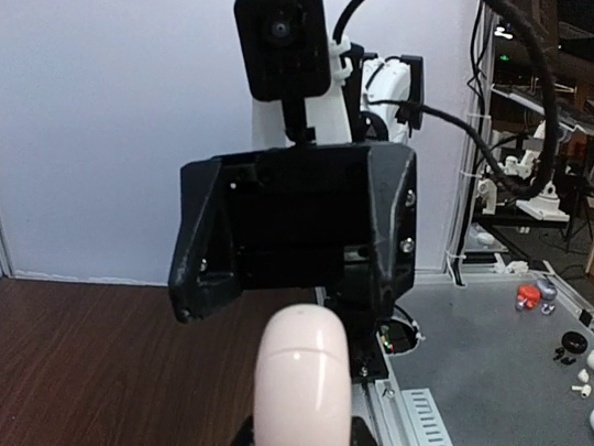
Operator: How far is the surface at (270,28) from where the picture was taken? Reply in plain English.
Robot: The picture puts the surface at (270,28) at a depth of 5.4 inches.
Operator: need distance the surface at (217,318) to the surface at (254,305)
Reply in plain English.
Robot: Taking depth into account, the surface at (217,318) and the surface at (254,305) are 2.8 inches apart.
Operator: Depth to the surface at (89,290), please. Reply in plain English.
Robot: The estimated depth of the surface at (89,290) from the camera is 25.0 inches.
